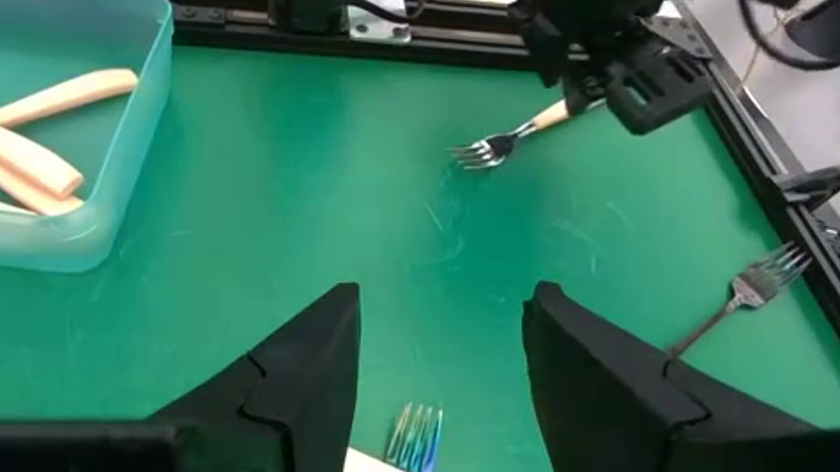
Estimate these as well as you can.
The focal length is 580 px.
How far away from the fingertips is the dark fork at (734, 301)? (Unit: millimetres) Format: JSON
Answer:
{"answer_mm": 374}
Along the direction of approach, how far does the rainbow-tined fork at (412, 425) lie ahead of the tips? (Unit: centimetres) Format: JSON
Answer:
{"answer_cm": 15.3}
